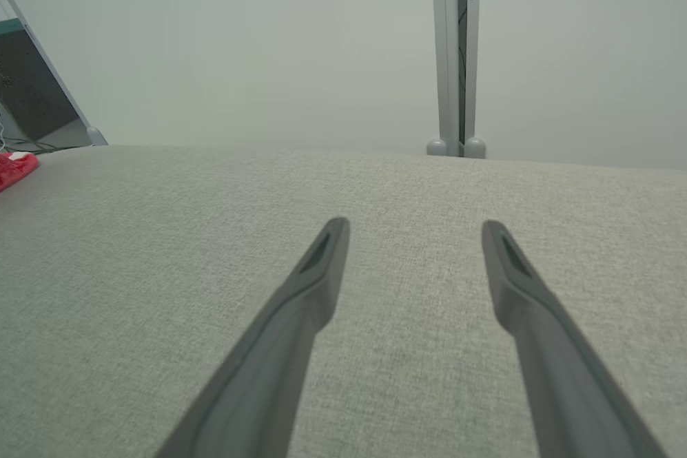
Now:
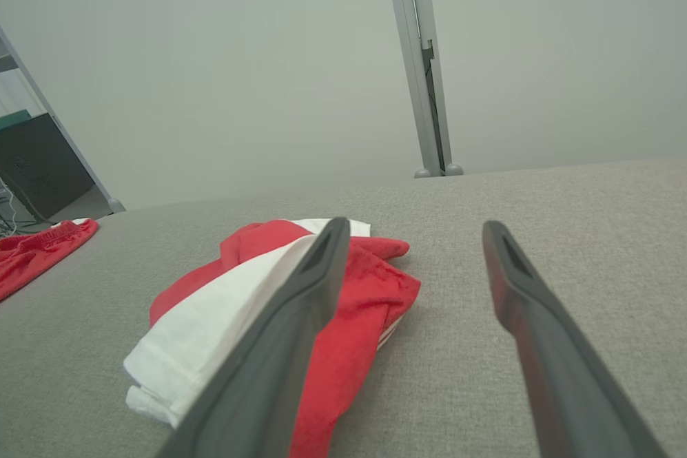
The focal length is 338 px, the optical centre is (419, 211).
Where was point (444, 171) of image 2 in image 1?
[463, 145]
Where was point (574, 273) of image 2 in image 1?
[666, 371]
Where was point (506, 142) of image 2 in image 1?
[543, 121]
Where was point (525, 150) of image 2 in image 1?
[565, 133]
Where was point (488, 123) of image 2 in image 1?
[527, 94]
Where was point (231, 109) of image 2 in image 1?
[219, 37]
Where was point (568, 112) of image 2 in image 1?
[628, 94]
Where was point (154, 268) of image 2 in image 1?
[61, 239]
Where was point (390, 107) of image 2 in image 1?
[408, 58]
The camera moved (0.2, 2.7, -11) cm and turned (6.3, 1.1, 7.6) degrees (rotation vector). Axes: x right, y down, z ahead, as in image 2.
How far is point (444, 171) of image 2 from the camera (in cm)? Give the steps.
In image 1: (463, 145)
Lens distortion: small
Without the rotation = (463, 145) rotated by (-6.3, -1.1, -7.6) degrees = (449, 178)
Shift in y = 178 - 171 = 7 px, too small to triangulate
Depth ≈ 75.5 cm
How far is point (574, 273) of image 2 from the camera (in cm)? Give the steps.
In image 1: (666, 371)
Lens distortion: too large to triangulate
Depth ≈ 25.3 cm
